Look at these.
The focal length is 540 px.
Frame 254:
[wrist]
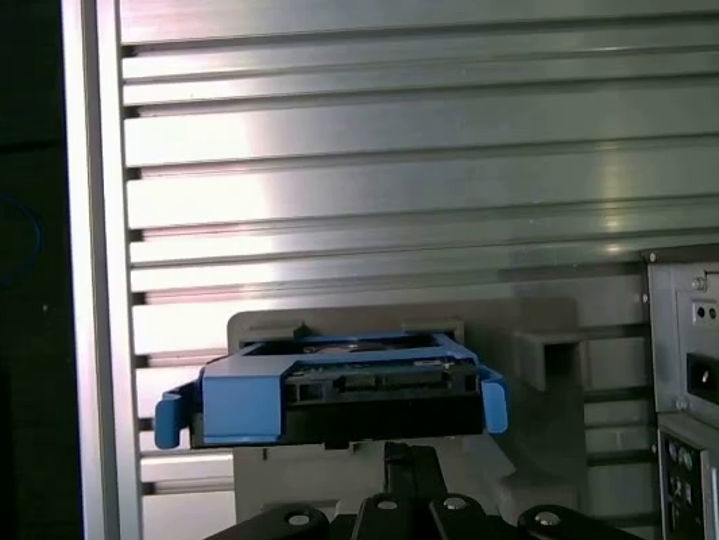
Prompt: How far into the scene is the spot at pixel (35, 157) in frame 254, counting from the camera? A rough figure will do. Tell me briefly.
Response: Maybe 1187 millimeters.

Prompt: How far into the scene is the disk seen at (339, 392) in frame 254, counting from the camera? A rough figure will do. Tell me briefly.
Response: Looks like 181 millimeters.

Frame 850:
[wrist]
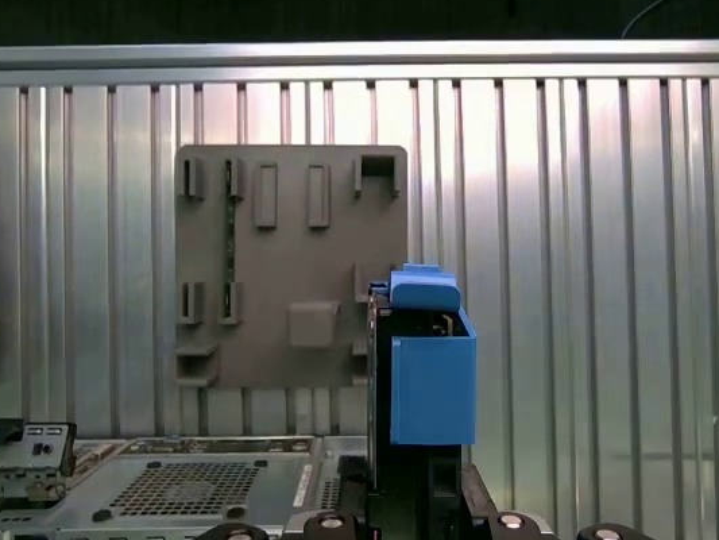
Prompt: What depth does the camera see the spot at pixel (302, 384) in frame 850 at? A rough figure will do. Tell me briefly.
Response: The depth is 482 millimeters.

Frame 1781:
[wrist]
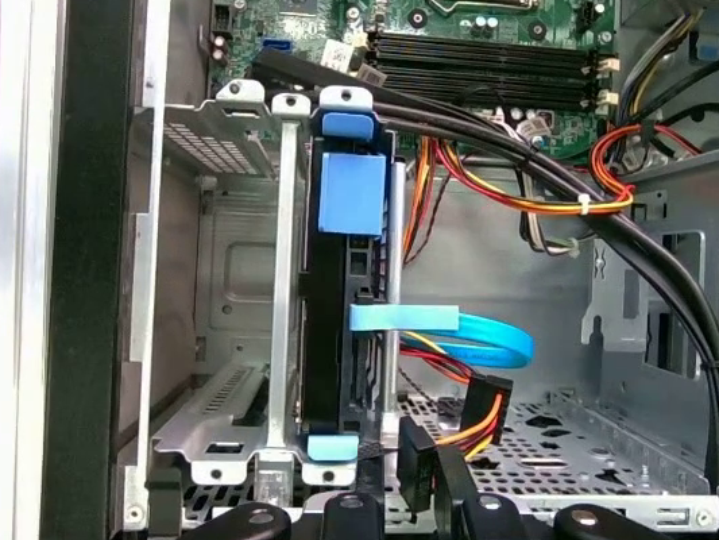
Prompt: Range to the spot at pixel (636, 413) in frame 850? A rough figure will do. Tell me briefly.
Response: 488 millimeters, roughly.

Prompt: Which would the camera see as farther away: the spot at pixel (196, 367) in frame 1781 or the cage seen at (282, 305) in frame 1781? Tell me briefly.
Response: My answer is the spot at pixel (196, 367) in frame 1781.

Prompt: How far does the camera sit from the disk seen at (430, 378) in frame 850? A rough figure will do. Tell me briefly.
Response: I'd estimate 121 millimeters.

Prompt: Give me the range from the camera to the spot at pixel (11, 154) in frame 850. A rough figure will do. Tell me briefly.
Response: I'd say 487 millimeters.

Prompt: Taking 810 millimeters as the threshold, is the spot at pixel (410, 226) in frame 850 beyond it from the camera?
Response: No.

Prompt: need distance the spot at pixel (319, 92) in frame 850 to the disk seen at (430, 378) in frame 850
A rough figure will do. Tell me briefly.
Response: My estimate is 414 millimeters.

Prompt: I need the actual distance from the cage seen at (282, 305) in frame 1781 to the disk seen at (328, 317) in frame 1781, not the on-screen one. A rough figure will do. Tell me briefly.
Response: Close to 16 millimeters.

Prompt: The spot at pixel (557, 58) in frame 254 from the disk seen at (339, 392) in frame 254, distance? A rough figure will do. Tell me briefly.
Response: Around 268 millimeters.

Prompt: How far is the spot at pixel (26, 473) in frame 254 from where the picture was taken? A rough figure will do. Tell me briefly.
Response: Approximately 1177 millimeters.

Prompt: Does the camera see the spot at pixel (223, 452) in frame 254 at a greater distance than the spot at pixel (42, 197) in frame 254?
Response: No.

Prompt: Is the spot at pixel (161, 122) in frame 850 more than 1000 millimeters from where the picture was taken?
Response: No.

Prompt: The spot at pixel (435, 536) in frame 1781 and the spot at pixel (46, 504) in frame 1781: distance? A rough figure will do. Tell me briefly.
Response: Roughly 113 millimeters in a straight line.

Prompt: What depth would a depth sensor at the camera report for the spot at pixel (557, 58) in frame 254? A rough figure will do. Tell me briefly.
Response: It's 332 millimeters away.

